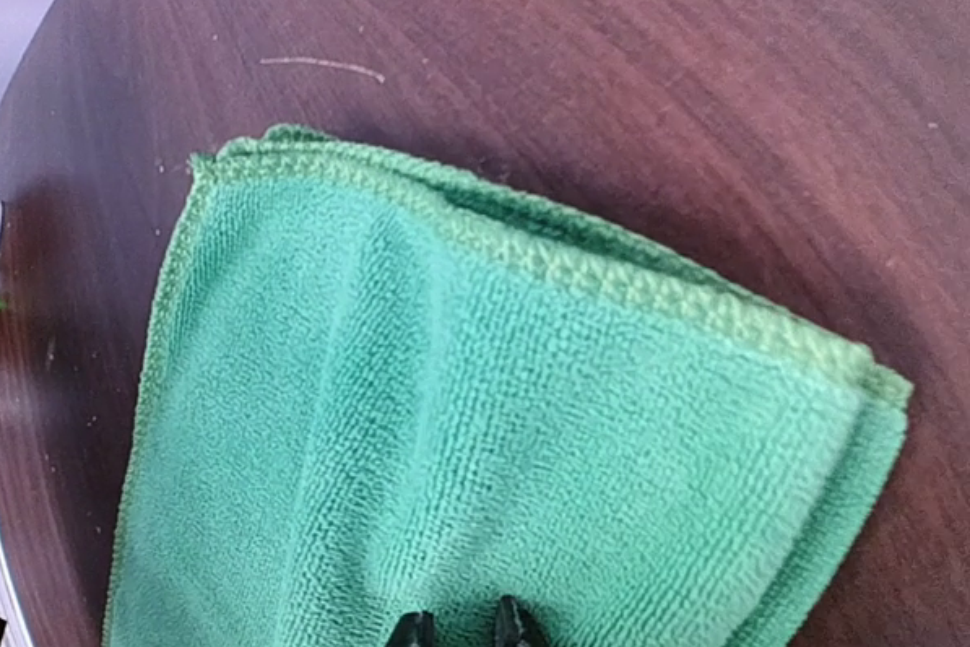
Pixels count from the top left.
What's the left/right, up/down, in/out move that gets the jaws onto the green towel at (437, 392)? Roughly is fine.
1 cm to the left, then 4 cm up, then 2 cm forward
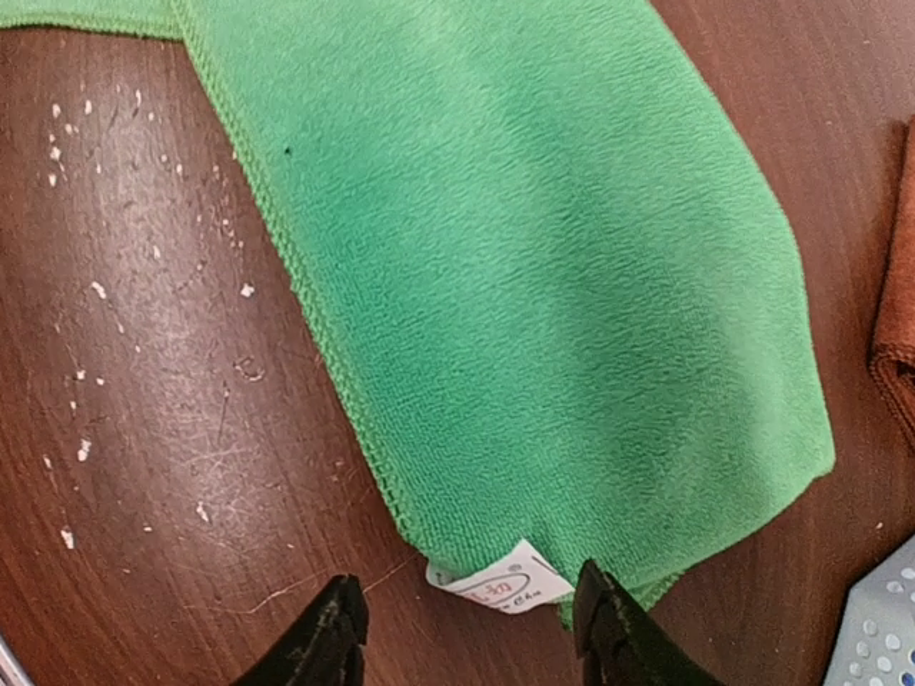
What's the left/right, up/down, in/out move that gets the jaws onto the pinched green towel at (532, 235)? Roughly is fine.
1 cm to the right, then 6 cm up, then 5 cm forward
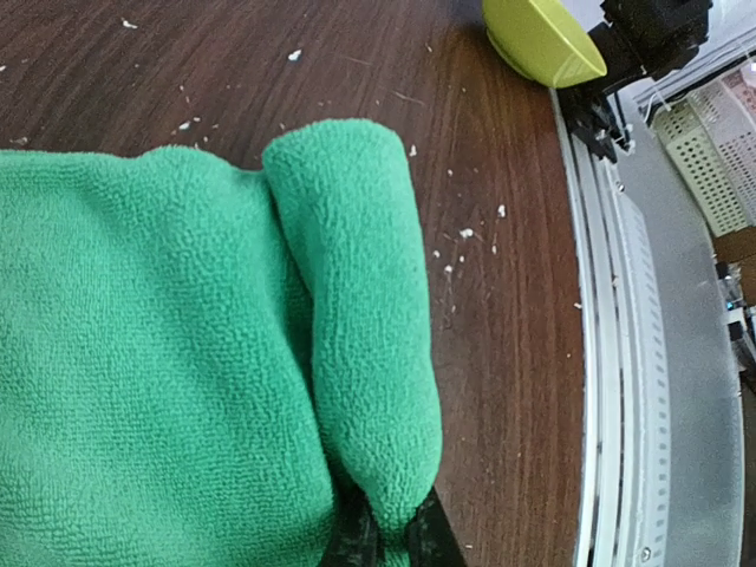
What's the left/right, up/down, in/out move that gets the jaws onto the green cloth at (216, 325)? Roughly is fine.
3 cm to the left, then 5 cm up, then 0 cm back
